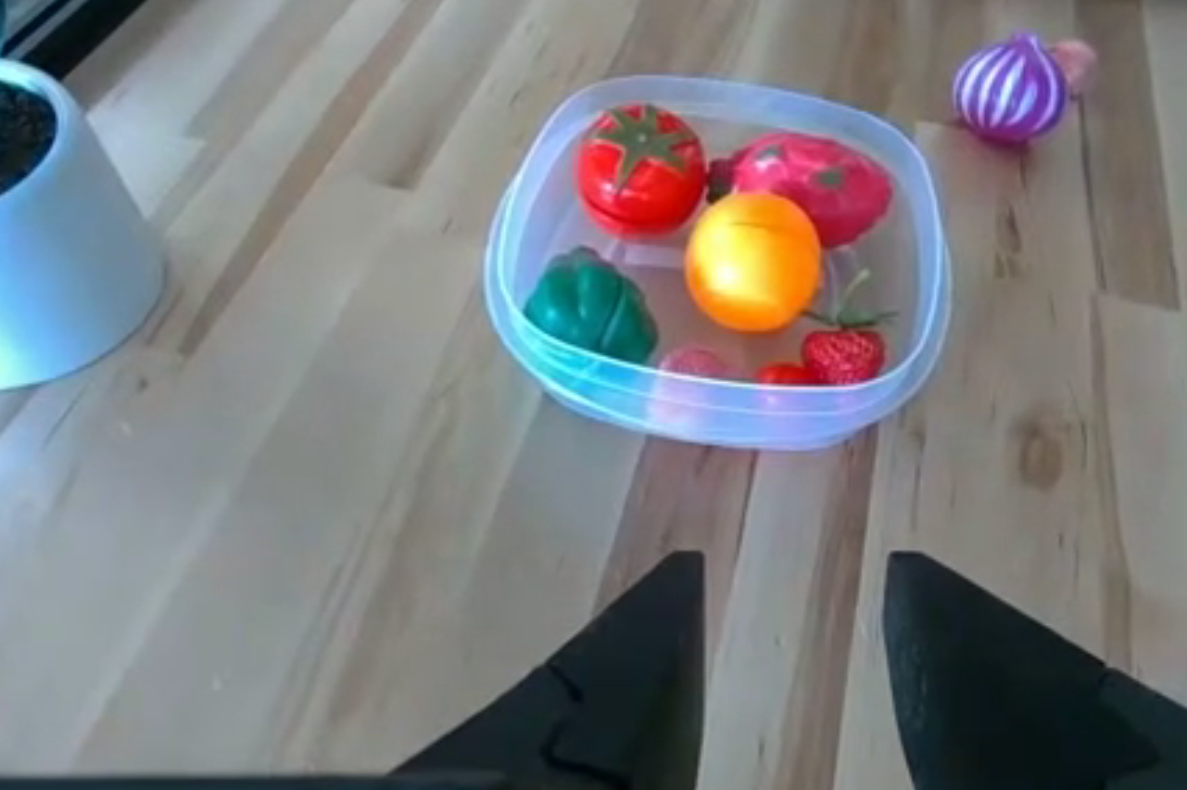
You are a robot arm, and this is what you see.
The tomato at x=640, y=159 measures 5.1 centimeters across.
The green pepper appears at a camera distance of 31.6 centimeters.
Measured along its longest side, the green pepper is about 4.5 centimeters.
